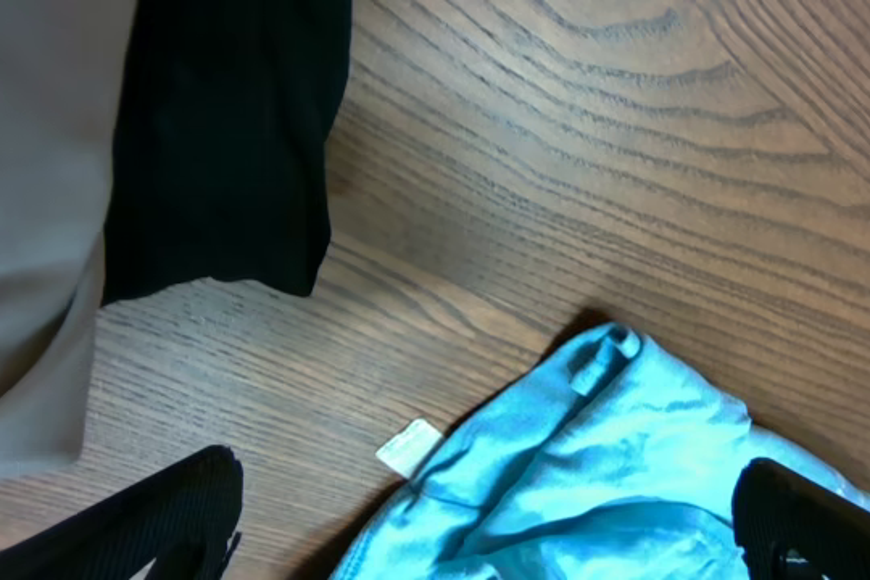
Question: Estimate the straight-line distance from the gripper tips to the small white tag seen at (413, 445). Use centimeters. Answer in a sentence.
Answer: Distance from the claw tips to the small white tag seen at (413, 445) is estimated at 13.8 cm.

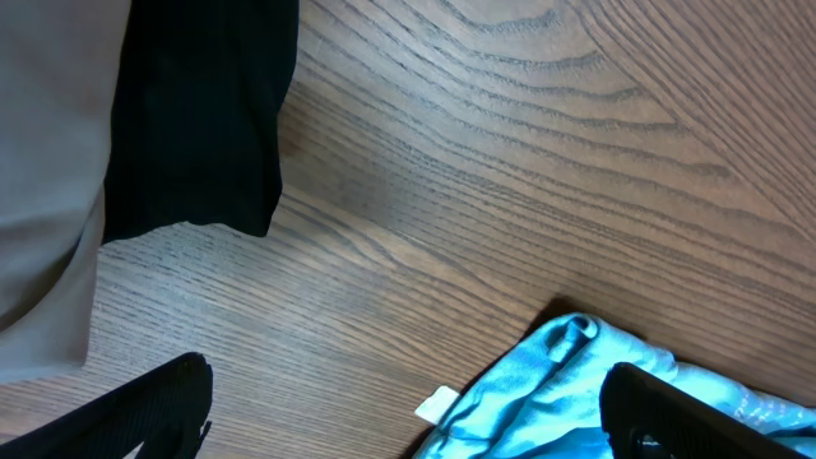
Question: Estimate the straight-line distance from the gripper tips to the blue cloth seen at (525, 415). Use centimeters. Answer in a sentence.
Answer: Distance from the claw tips to the blue cloth seen at (525, 415) is estimated at 19.0 cm.

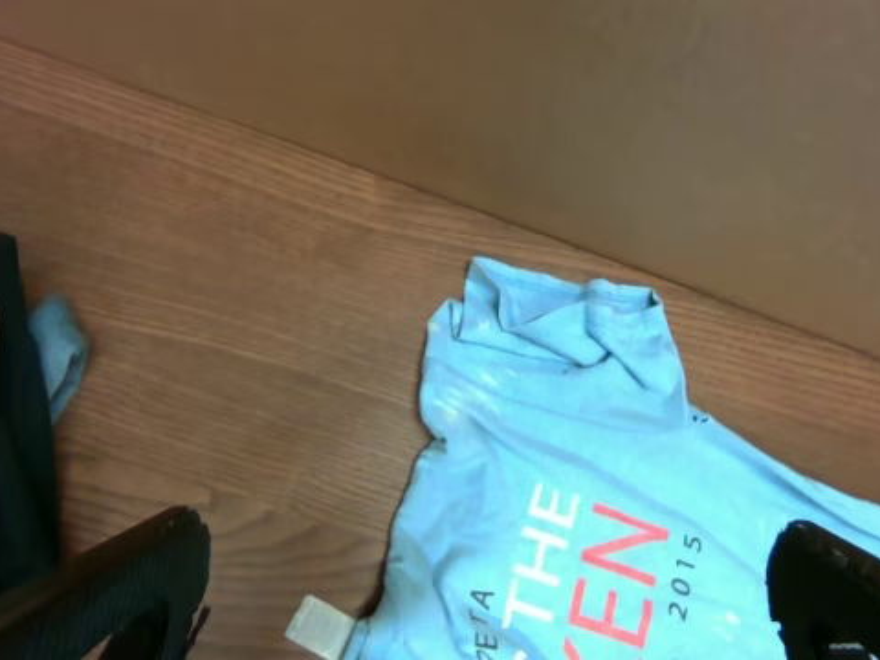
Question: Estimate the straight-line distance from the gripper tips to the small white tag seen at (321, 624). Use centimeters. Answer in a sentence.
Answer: Distance from the claw tips to the small white tag seen at (321, 624) is estimated at 32.3 cm.

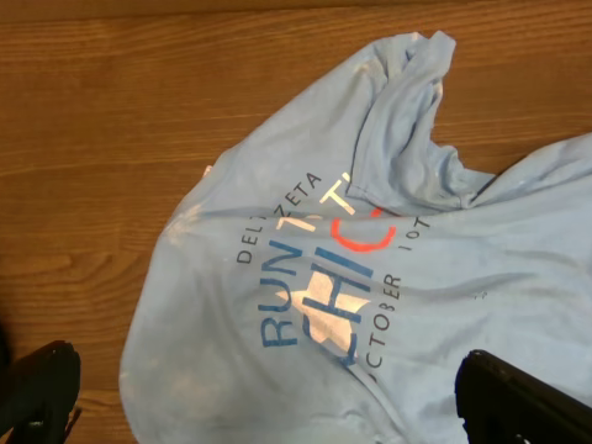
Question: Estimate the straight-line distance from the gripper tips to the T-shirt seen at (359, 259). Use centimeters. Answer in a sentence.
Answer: Distance from the claw tips to the T-shirt seen at (359, 259) is estimated at 27.7 cm.

